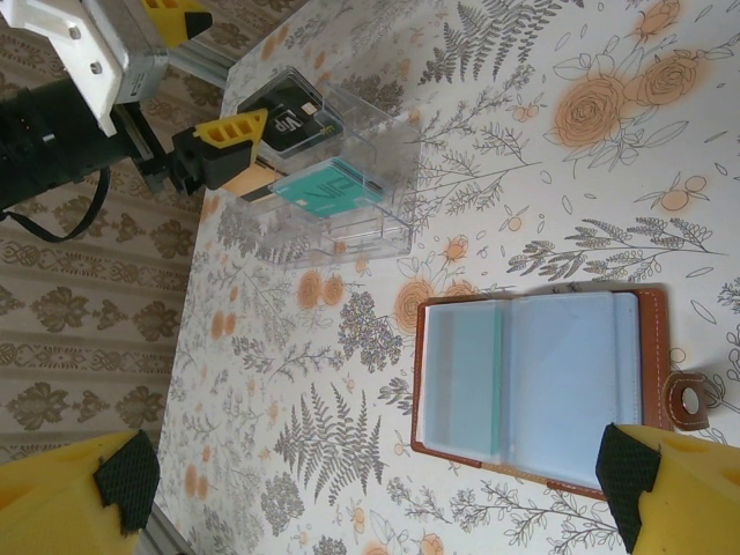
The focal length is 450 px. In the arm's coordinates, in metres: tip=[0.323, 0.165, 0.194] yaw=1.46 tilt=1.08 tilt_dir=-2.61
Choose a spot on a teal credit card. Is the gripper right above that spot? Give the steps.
Teal credit card: pixel (327, 190)
Going straight down, the gripper lands at: (667, 438)
Offset right in the image ≈ -0.184 m
Offset up in the image ≈ 0.190 m
Image right, in the arm's axes = (cos(yaw), sin(yaw)) = (cos(1.46), sin(1.46)) = (0.111, 0.994)
Image up, in the arm's axes = (-sin(yaw), cos(yaw)) = (-0.994, 0.111)
Move = offset right × image right + offset up × image up = -0.184 × (0.111, 0.994) + 0.190 × (-0.994, 0.111) = (-0.209, -0.162) m
New position = tip + move = (0.323, 0.165) + (-0.209, -0.162) = (0.114, 0.003) m
Length of the move = √((-0.209)² + (-0.162)²) = 0.264 m
Lined up (within 0.02 m)? 0.264 ≥ 0.02, so no
